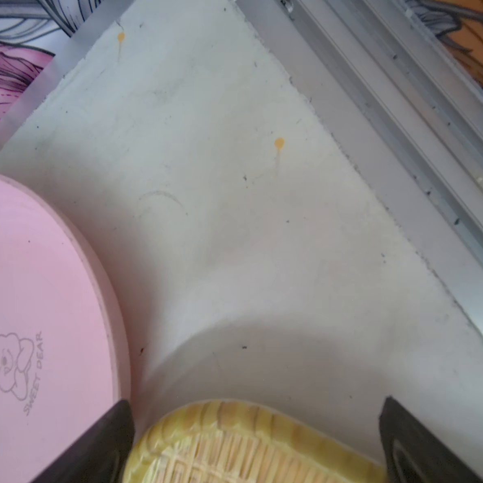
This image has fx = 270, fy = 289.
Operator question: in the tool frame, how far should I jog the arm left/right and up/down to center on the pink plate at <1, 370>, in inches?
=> Left: 5.9 inches; down: 1.7 inches
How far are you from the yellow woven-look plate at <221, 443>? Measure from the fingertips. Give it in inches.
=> 0.9 inches
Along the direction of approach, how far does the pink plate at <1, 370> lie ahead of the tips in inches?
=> 2.3 inches
